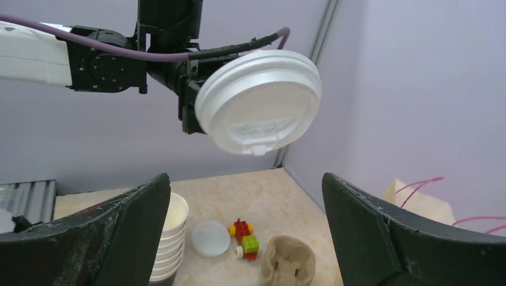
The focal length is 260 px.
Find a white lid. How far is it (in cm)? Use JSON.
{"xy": [257, 102], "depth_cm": 16.0}
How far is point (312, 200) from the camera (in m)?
0.864
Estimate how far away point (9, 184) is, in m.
0.626
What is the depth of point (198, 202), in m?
0.731
